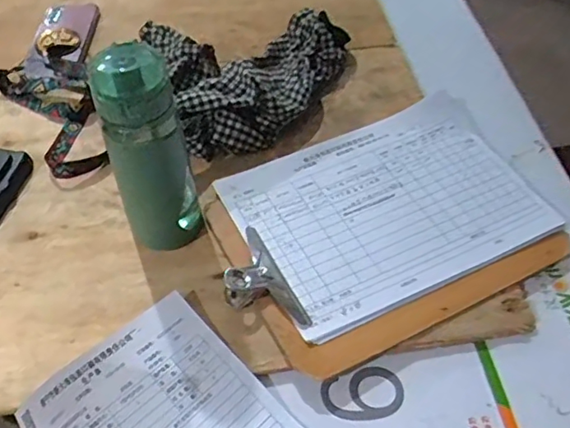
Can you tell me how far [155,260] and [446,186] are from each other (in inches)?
12.27

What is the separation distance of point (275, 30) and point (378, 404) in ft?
1.748

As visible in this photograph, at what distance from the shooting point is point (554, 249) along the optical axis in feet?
1.876

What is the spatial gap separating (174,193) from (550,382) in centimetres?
36.6

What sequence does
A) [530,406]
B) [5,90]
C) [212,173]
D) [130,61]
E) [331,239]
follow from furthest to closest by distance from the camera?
[5,90], [212,173], [331,239], [530,406], [130,61]

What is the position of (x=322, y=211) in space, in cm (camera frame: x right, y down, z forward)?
(3.8, -0.3, 58.9)

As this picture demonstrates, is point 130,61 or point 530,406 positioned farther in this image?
point 530,406

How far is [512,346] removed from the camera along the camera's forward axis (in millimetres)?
520

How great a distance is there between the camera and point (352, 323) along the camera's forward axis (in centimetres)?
50.9

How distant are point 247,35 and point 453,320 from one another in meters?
0.484

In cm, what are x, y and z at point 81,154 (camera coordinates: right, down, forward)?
(-23.7, -7.0, 64.8)

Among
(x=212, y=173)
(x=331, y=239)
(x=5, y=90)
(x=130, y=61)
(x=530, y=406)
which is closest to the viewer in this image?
(x=130, y=61)

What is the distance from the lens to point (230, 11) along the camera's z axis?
83.0 cm

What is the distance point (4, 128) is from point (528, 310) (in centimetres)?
61.3

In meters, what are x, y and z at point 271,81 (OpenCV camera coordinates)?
(-0.016, -0.159, 0.677)

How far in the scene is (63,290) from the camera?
0.541 meters

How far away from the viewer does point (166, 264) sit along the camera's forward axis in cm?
54.9

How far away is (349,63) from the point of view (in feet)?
2.390

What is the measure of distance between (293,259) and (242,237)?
59mm

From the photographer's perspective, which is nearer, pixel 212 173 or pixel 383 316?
pixel 383 316

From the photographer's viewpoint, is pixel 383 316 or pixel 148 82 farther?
pixel 383 316

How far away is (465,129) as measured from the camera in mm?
654

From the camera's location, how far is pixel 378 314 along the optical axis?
518 millimetres
